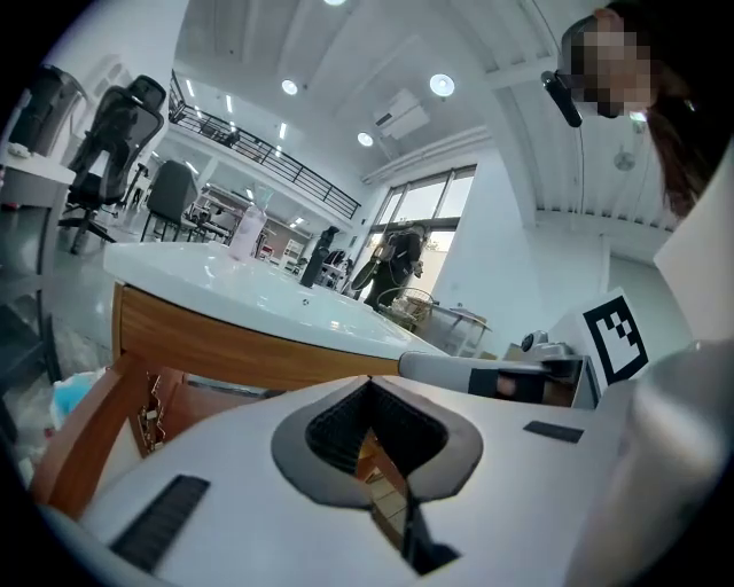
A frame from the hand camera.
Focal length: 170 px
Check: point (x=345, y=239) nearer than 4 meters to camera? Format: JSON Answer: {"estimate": false}
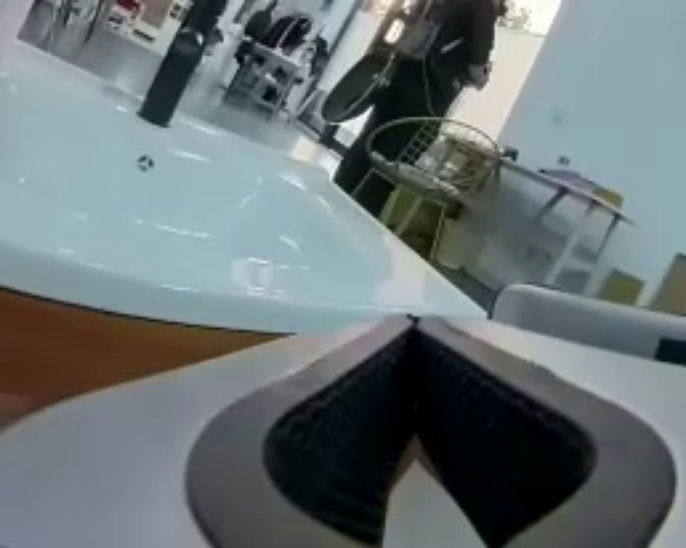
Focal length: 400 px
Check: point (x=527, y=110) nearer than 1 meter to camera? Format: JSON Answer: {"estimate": false}
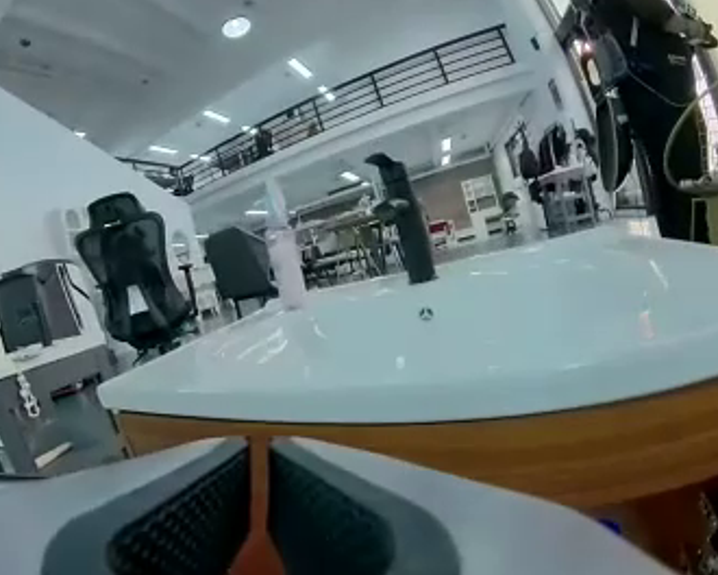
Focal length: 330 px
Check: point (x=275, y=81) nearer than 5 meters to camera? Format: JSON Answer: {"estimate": false}
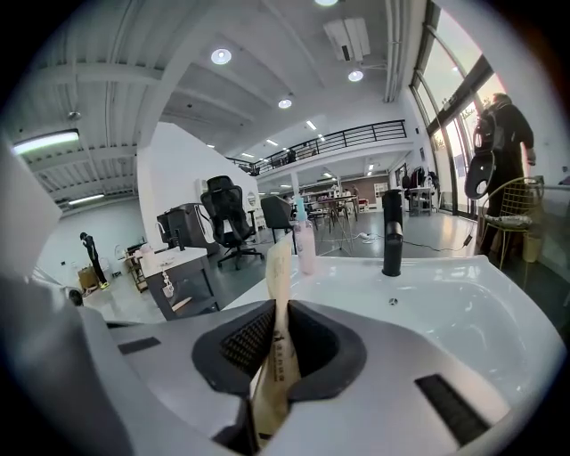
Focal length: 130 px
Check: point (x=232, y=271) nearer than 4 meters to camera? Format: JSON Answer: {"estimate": true}
